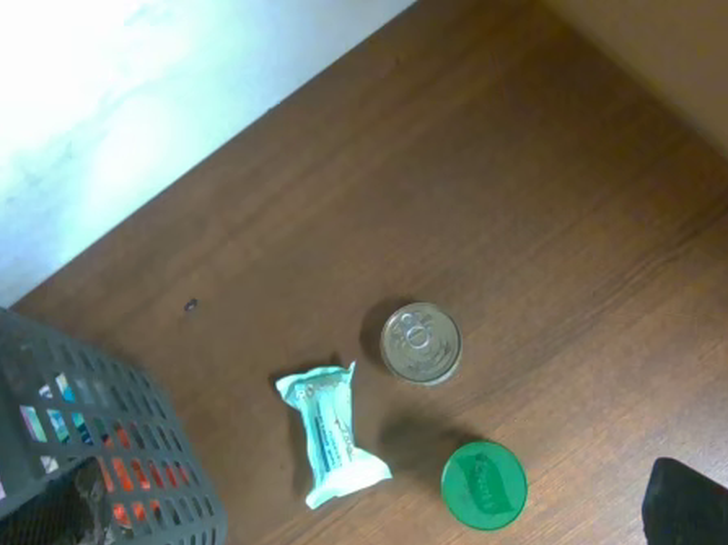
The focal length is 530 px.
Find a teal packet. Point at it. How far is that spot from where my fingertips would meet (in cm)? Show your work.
Where the fingertips would meet: pixel (378, 485), depth ≈ 9.5 cm
Teal packet: pixel (349, 469), depth ≈ 45.6 cm
Ahead = object depth - fingertip depth = 45.6 - 9.5 = 36.1 cm
Right of the fingertips ≈ -2.6 cm
Down from the fingertips ≈ 11.9 cm
Straight-line distance = sqrt(ahead^2 + right^2 + down^2) = sqrt(36.1^2 + (-2.6)^2 + 11.9^2) = 38.1 cm
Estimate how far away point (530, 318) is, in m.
0.513
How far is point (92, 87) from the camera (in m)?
0.475
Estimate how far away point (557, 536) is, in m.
0.459
